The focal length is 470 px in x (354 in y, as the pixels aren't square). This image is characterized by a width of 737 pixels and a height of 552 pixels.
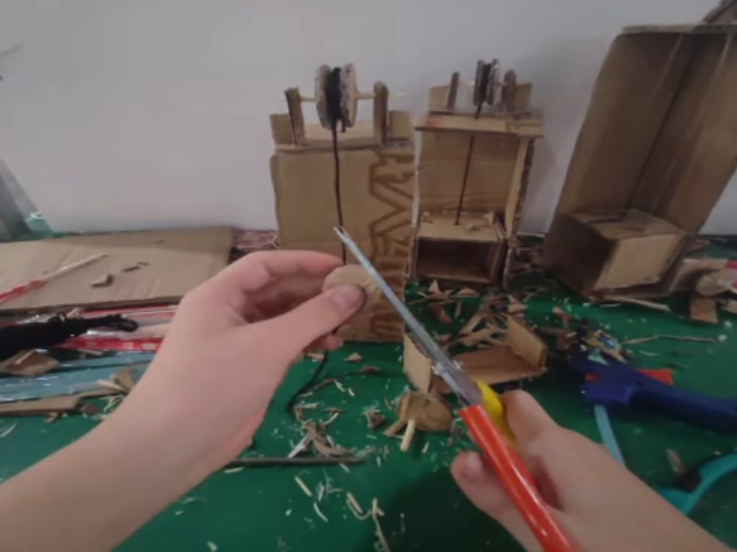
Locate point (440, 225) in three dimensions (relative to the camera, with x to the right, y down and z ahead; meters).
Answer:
(0.072, -0.067, 0.477)

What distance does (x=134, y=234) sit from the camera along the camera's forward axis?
584 mm

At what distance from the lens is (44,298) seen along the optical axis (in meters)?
0.45

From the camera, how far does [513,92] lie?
40.2cm

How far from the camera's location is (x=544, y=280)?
0.53m

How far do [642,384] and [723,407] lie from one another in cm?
4.9

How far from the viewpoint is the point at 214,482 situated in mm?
292

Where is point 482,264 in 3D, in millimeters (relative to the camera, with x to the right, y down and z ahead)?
(121, -17, 510)

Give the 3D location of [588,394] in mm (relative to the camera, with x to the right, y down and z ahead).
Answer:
(157, 111, 351)

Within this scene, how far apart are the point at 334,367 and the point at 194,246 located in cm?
28.4

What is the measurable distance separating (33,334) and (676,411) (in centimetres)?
49.2

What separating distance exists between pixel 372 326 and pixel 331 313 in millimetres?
186

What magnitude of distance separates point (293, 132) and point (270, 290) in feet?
0.44

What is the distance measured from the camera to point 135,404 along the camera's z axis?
174mm

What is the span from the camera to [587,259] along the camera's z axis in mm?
501

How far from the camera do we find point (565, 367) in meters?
0.38

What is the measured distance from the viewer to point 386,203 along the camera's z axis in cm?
31.5
